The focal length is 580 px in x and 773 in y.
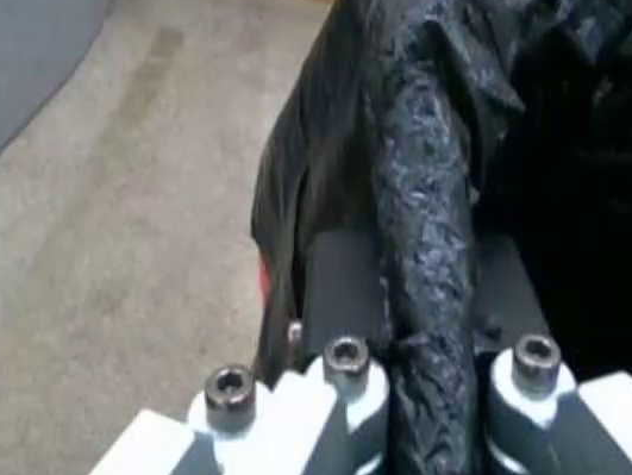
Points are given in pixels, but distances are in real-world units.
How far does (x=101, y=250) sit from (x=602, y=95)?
0.555m

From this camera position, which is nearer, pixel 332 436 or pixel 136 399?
pixel 332 436

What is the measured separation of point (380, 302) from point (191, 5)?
99.3cm

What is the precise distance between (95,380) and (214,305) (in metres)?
0.125

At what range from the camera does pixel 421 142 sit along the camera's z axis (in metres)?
0.112

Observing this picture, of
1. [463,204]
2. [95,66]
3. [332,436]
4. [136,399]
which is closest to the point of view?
[332,436]

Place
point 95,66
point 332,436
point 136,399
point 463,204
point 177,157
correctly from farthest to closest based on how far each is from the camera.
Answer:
point 95,66 → point 177,157 → point 136,399 → point 463,204 → point 332,436

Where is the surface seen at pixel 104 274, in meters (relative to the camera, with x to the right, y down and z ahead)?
(-0.214, 0.028, 0.606)

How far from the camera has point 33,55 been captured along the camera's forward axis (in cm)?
72.7

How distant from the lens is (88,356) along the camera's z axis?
0.541 m

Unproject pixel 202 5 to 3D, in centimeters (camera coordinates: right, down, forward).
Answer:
(-19.7, -30.8, 103.2)

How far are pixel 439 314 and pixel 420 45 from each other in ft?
0.141

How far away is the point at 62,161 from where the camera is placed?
0.710 m

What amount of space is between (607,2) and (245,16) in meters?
0.933

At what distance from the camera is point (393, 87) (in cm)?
11.6

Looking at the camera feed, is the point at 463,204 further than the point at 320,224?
No

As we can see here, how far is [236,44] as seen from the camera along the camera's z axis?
96.3cm

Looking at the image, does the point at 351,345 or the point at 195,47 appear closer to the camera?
the point at 351,345

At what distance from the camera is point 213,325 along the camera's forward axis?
586 millimetres

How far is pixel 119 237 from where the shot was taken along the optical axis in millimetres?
643

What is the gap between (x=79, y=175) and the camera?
2.284ft

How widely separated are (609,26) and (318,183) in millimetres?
90

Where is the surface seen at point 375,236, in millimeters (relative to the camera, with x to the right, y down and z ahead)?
(13, 0, 121)
